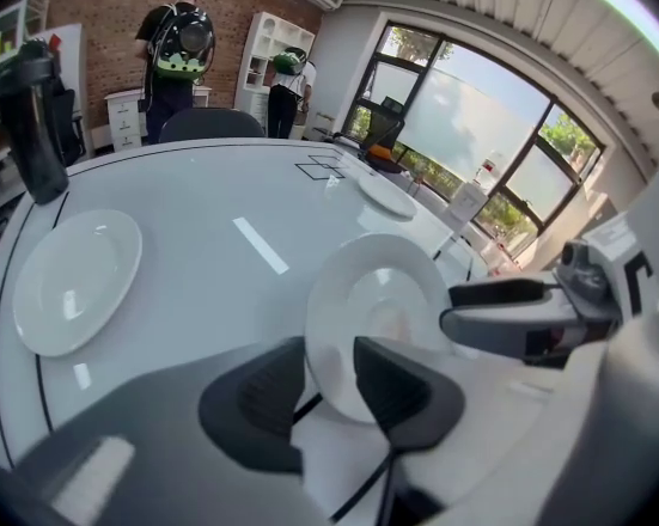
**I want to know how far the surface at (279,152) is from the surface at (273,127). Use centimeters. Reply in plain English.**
Estimated: 247.1 centimeters.

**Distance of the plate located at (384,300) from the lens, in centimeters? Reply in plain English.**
13.3 centimeters, roughly.

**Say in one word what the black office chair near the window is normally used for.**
Sitting

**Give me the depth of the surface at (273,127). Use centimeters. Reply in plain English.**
I'd say 206.6 centimeters.

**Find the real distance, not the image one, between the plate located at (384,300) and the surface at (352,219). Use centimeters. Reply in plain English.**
I get 17.1 centimeters.

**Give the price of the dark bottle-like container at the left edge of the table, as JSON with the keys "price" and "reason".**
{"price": null, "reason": "The photo doesn't show what it cost."}

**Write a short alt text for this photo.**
Robot grippers at a table with white plates

